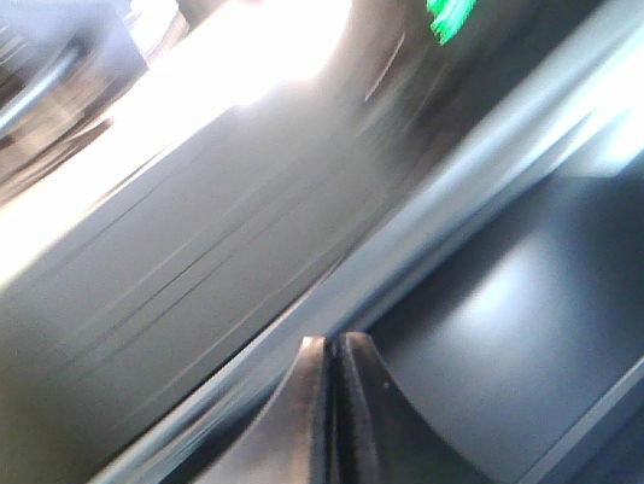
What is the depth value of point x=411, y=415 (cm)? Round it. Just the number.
9
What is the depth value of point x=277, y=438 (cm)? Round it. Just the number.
8
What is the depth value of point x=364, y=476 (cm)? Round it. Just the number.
7
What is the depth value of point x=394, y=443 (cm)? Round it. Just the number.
8
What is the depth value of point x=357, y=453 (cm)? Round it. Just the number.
8
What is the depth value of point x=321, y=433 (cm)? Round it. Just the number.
8
